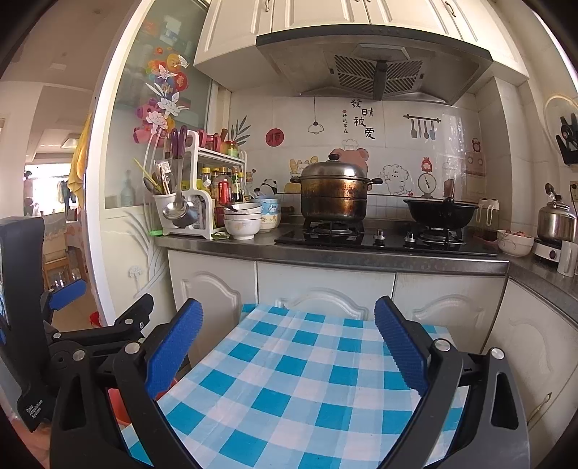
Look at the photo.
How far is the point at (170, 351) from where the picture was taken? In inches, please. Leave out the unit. 3.1
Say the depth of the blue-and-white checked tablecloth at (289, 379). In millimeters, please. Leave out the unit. 374
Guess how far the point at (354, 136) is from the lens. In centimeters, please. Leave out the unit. 100.1
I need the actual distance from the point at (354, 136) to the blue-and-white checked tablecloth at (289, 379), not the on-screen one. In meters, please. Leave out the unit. 1.058
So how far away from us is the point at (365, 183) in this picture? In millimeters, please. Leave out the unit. 748
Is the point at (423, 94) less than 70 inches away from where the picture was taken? Yes.
